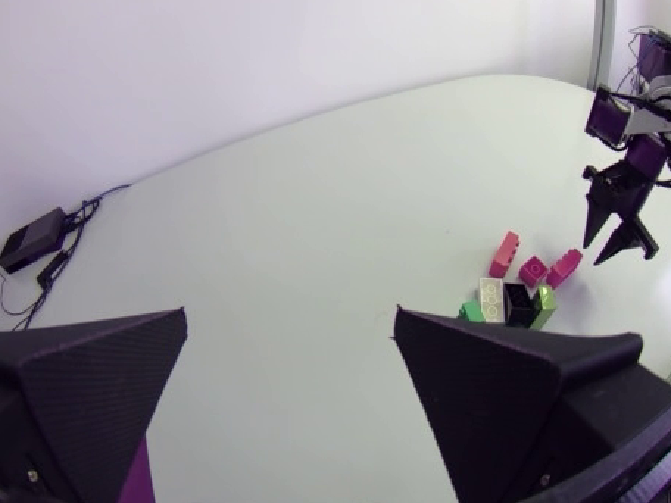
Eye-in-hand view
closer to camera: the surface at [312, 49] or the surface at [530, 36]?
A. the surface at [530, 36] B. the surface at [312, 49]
B
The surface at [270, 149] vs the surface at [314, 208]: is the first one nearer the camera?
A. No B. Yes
A
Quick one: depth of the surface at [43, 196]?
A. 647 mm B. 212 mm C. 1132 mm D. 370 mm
A
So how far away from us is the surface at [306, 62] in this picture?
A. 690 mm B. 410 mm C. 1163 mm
A
